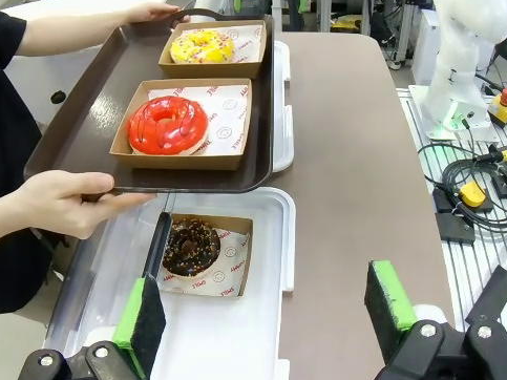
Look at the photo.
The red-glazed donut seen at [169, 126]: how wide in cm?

9.3 cm.

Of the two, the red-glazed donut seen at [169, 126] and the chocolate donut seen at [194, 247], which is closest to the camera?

The red-glazed donut.

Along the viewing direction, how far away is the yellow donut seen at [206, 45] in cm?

52.2 cm.

